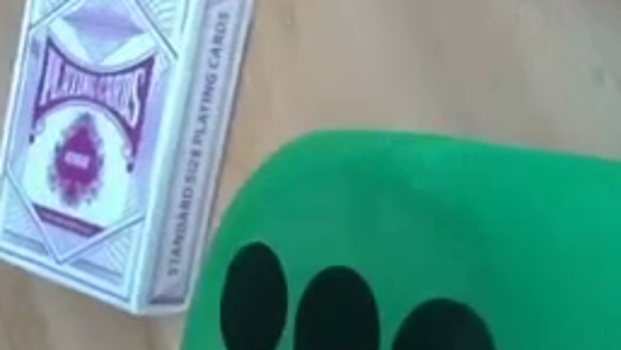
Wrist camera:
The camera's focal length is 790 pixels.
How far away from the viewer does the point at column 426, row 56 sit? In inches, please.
7.4 inches
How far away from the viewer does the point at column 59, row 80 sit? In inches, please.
9.3 inches
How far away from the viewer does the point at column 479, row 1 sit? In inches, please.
7.1 inches
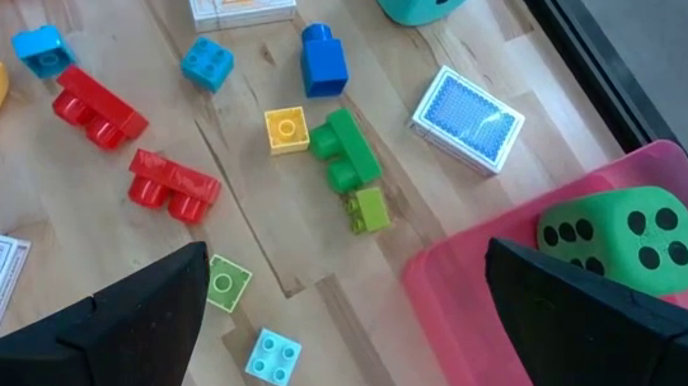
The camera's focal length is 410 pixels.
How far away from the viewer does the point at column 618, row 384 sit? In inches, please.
2.8 inches
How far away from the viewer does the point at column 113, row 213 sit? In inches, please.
12.3 inches
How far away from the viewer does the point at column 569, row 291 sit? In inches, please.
3.1 inches
